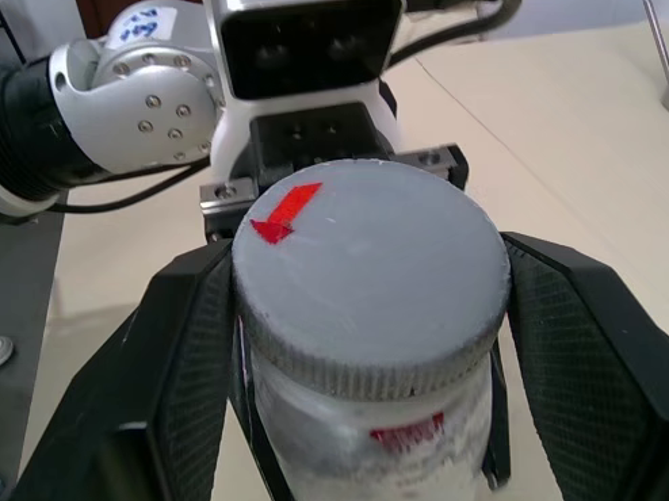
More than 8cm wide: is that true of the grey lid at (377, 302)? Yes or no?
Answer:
no
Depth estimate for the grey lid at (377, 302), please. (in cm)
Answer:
8.6
